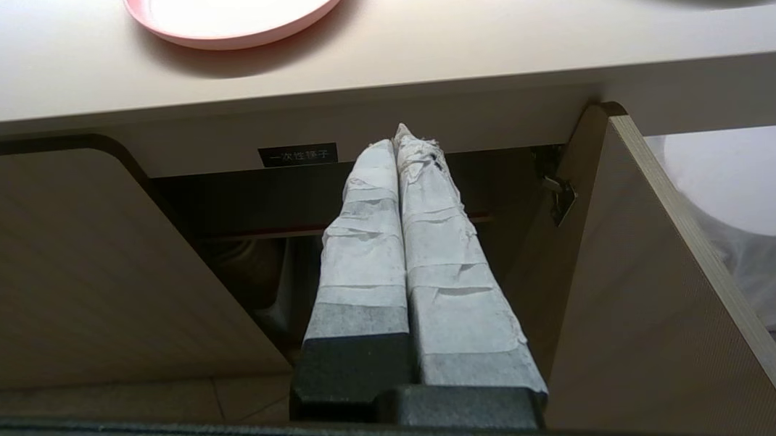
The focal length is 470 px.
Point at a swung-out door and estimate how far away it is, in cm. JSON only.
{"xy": [625, 276], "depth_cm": 36.7}
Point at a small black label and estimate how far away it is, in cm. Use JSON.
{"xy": [296, 154], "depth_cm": 39.7}
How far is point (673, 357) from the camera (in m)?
0.325
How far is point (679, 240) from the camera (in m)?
0.298
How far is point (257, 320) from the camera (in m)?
0.767
